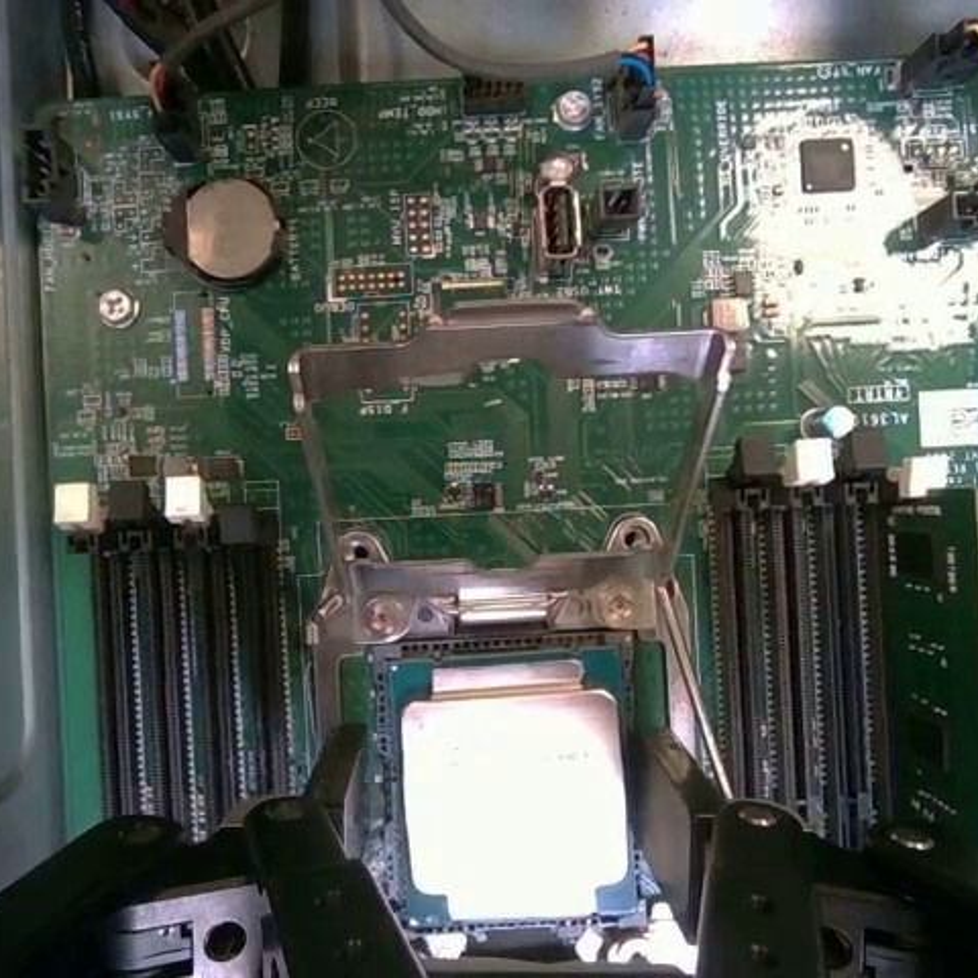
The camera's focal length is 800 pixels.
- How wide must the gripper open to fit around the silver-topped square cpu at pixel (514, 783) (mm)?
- Around 44 mm, I'd say.
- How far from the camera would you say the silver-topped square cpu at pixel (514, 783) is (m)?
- 0.155 m from the camera.
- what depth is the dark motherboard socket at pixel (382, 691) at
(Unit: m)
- Roughly 0.159 m from the viewpoint.
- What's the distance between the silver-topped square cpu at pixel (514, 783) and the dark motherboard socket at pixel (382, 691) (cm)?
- Roughly 3.1 cm.
